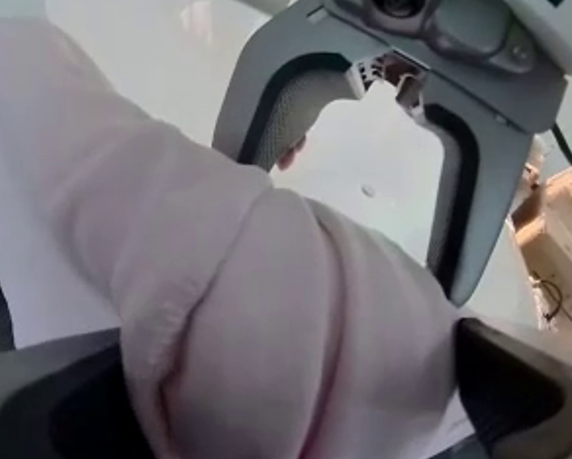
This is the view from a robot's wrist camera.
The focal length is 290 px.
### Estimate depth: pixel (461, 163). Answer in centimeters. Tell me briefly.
Pixel (461, 163) lies at roughly 9.4 cm from the camera.

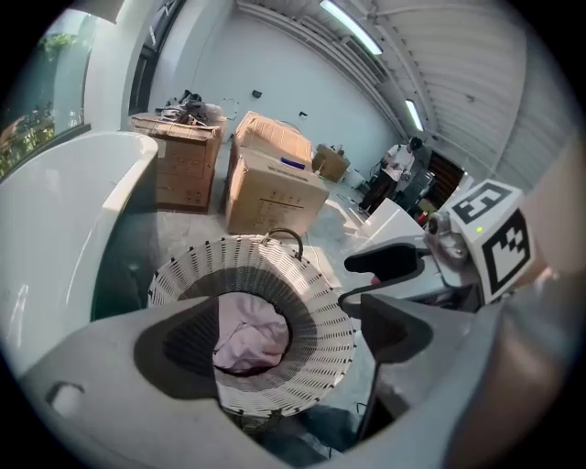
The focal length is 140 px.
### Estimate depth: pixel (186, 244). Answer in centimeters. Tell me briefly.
Pixel (186, 244) lies at roughly 65.9 cm from the camera.

